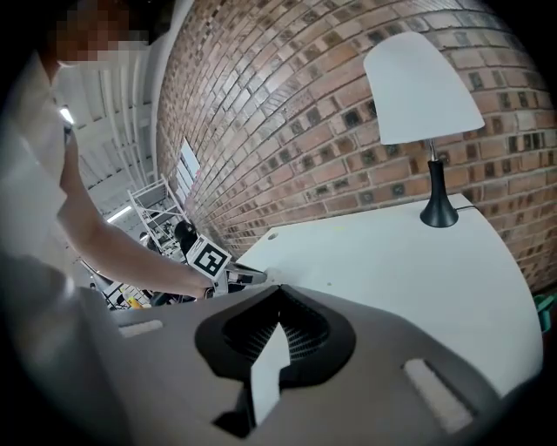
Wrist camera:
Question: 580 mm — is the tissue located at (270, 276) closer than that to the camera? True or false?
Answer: True.

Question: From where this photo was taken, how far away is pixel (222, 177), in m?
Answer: Approx. 0.779 m.

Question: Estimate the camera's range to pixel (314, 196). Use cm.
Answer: Approx. 49.3 cm.

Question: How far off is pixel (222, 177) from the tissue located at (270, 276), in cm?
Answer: Approx. 69.8 cm.

